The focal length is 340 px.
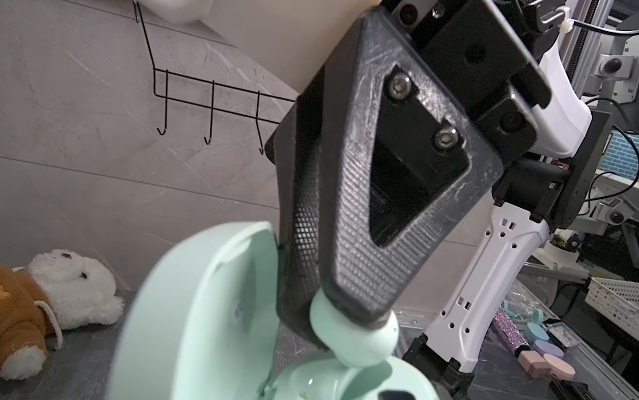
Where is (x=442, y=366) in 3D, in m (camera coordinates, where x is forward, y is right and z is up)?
(0.385, 0.151, -0.188)

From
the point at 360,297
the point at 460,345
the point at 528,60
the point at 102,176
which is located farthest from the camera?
the point at 102,176

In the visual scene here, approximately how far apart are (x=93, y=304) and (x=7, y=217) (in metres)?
0.280

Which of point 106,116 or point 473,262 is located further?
point 106,116

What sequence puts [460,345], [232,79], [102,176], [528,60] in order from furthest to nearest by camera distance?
[102,176] → [232,79] → [460,345] → [528,60]

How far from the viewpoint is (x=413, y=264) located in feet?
0.263

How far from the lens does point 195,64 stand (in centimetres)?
60.1

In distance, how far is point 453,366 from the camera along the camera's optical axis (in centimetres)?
37.4

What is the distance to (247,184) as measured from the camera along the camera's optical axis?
66.2 cm

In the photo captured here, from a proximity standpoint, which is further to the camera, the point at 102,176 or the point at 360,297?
the point at 102,176

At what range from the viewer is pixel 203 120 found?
2.054 ft

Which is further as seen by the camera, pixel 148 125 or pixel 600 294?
pixel 600 294

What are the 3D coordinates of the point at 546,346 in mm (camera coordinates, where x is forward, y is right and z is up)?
(672, 498, -300)

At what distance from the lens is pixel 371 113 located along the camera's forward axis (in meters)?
0.089

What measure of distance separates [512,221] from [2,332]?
2.070 feet

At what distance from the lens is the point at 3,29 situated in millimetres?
587

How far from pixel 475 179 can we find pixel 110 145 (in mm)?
680

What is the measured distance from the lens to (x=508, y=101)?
0.342 ft

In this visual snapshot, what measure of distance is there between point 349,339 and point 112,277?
0.628 m

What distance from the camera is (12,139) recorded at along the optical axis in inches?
24.95

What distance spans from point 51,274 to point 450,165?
591mm

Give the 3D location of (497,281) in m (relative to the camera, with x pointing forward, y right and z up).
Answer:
(0.377, 0.213, -0.090)

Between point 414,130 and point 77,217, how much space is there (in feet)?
2.441
